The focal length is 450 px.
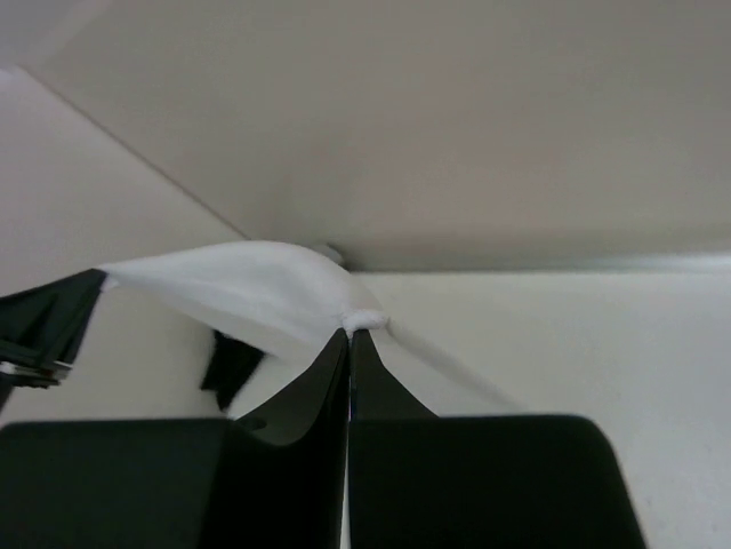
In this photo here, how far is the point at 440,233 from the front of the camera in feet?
2.259

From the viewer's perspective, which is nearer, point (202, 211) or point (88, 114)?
point (88, 114)

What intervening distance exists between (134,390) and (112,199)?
1.101ft

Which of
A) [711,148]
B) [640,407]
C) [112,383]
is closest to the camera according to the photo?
[711,148]

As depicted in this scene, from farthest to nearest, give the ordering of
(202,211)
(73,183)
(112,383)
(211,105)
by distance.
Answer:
(202,211), (112,383), (73,183), (211,105)

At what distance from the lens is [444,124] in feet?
1.579

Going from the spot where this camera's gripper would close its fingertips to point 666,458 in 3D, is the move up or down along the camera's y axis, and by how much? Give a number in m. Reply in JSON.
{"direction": "down", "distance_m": 0.166}

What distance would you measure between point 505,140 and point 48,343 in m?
0.456

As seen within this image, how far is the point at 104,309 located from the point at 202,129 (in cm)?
35.4

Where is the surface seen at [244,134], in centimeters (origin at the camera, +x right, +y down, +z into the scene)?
(-17.0, -19.9, 62.0)

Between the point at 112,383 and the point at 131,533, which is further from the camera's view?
the point at 112,383

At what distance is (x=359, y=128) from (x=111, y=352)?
1.881ft

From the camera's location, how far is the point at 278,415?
0.259ft

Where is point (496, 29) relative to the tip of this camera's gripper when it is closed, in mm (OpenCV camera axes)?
(111, -225, 219)

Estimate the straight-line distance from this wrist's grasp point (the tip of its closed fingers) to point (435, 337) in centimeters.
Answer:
55.0

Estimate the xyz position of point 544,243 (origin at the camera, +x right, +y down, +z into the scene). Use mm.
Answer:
(245, -49, 621)

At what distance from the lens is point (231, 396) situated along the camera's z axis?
0.877 m

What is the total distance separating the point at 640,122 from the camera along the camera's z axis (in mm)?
403

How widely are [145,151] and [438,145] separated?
526mm

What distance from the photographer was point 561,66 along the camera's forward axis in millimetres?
379

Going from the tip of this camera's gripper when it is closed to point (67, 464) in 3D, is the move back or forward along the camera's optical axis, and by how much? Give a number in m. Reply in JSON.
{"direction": "back", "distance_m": 0.117}

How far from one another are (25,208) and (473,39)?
66.9 centimetres

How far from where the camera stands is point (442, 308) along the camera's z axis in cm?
70.2

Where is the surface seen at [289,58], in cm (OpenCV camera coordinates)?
(-8.2, -23.1, 46.9)

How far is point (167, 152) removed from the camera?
2.427 ft

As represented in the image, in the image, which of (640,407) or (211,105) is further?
(211,105)

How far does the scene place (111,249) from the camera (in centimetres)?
75.9
